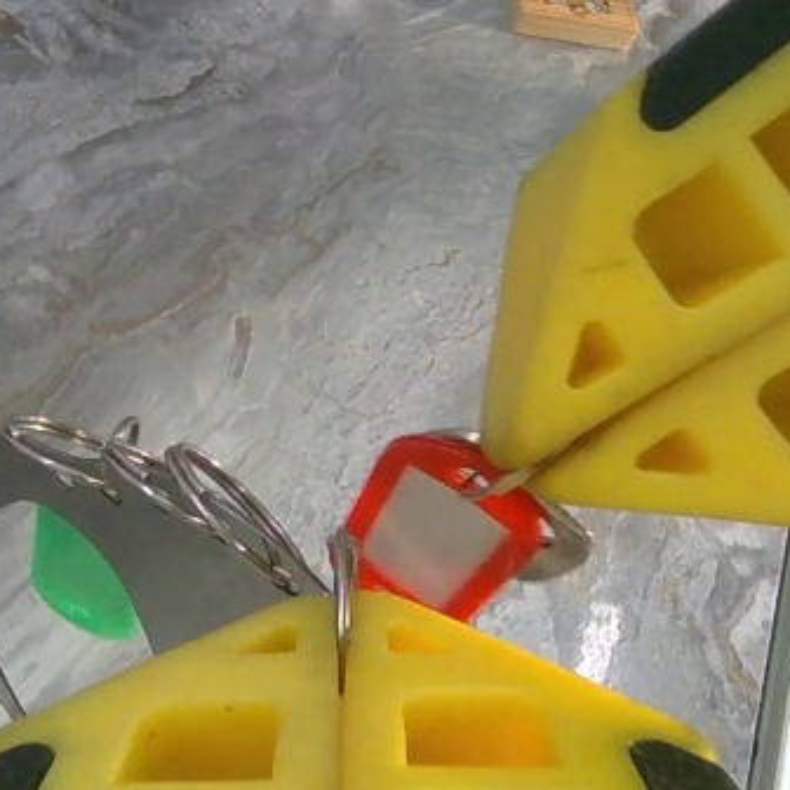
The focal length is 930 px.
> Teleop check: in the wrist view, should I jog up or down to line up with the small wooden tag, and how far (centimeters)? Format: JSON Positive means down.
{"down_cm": -1.1}
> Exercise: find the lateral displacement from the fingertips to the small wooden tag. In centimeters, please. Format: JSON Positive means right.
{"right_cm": 11.4}
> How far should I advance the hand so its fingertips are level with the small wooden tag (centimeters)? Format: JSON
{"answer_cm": 38.7}
